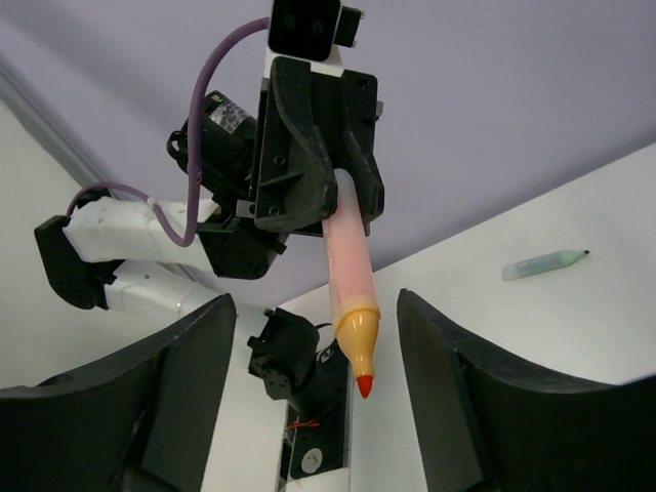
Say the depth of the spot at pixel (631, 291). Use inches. 16.8 in
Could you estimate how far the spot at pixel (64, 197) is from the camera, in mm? 685 mm
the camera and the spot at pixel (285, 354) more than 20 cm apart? Yep
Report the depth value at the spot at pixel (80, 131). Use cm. 62.5 cm
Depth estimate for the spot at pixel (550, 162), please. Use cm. 64.1 cm
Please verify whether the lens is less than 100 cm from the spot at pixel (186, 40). Yep
